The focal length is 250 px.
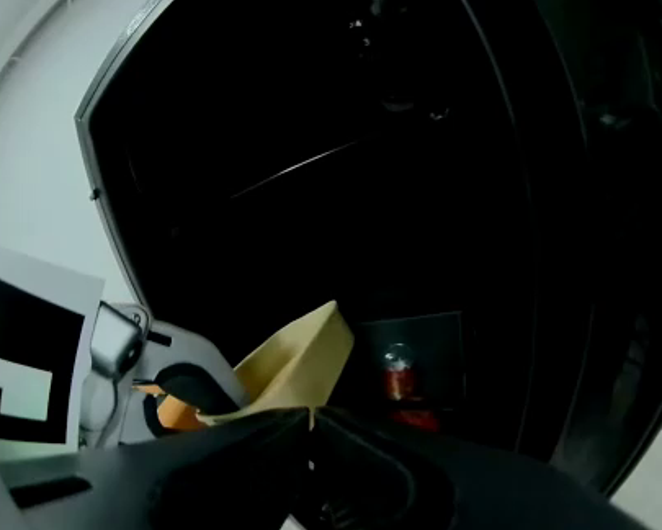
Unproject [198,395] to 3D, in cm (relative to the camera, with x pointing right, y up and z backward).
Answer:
(-8.8, -8.7, -13.8)

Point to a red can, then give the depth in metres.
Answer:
[398,368], 0.356 metres

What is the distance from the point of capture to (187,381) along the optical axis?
13.1cm

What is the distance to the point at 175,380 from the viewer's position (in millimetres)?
123

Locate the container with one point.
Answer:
(301,345)

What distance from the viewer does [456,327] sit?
0.412m

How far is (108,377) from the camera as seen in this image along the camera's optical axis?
7.9 centimetres

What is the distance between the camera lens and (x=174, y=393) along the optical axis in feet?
0.418

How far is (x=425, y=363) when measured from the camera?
43.3 cm

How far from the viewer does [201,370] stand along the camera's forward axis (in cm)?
13.6

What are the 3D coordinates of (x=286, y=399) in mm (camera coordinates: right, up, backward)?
(-29, -93, -153)

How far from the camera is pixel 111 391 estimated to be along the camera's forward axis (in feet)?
0.265

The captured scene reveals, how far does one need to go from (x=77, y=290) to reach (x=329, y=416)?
0.118 meters
